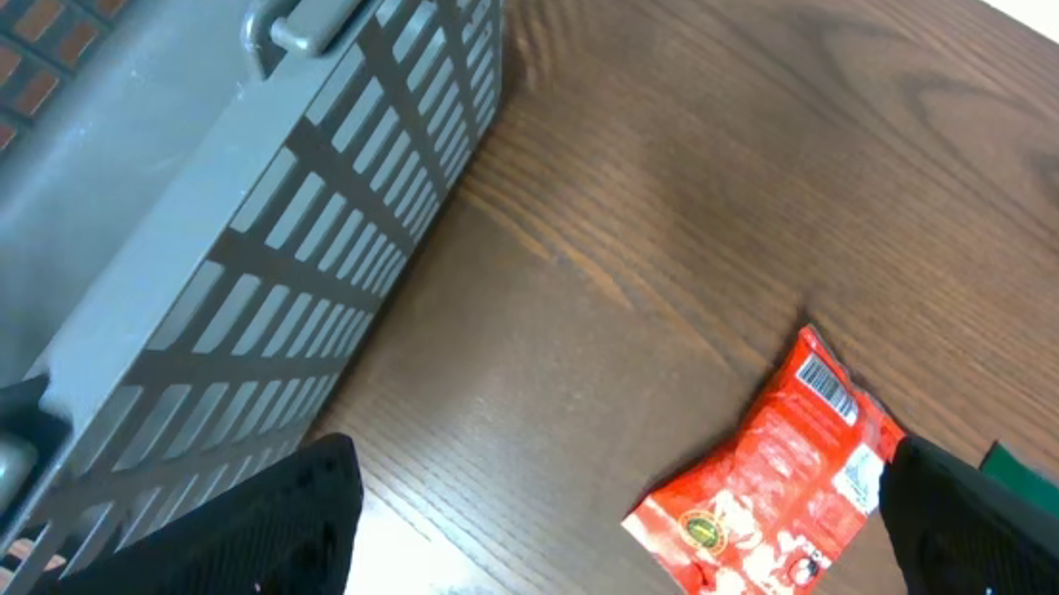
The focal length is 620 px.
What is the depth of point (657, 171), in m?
0.432
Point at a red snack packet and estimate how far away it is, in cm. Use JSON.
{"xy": [747, 527], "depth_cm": 35.4}
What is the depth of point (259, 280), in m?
0.189
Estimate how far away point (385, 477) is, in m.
0.376
